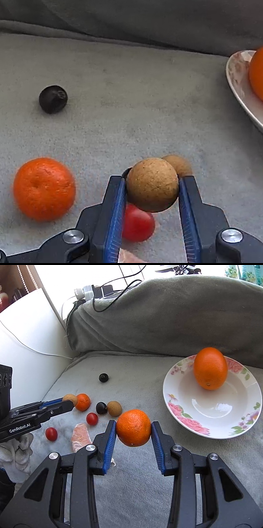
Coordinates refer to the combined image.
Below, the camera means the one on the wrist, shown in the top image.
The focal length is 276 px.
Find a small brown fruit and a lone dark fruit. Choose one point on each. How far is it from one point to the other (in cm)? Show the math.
Small brown fruit: pixel (152, 184), depth ≈ 11.1 cm
Lone dark fruit: pixel (53, 99), depth ≈ 21.4 cm
Gap in the image plane ≈ 9.0 cm
Depth gap = 21.4 - 11.1 = 10.3 cm
Distance = sqrt(gap in the image plane^2 + depth gap^2) = sqrt(9.0^2 + 10.3^2) = 13.7 cm
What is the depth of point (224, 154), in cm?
24.8
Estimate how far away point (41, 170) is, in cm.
15.4
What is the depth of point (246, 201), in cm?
21.8
